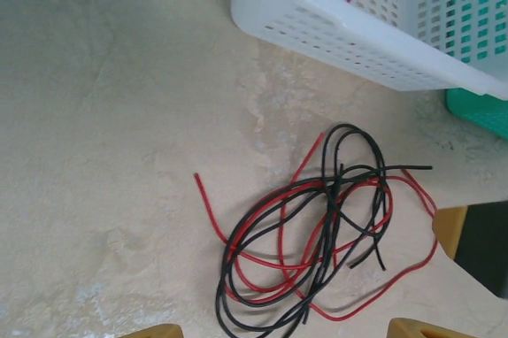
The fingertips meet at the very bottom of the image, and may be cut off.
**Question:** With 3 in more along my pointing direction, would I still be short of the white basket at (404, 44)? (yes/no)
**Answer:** Yes.

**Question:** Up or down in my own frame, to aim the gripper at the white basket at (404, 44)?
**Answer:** Up.

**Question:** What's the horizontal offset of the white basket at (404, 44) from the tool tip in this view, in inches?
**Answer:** 2.9 in right.

